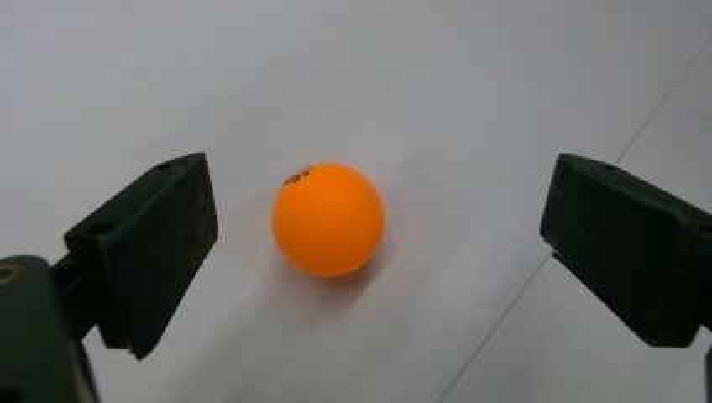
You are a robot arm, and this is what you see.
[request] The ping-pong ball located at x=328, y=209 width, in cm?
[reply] approximately 3.7 cm
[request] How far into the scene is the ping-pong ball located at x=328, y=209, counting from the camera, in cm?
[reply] approximately 11.4 cm
